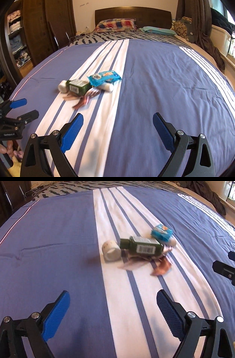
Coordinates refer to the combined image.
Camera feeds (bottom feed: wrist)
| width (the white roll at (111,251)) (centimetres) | 3.3 |
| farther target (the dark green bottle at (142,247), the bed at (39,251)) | bed |
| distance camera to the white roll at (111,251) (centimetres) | 20.8 |
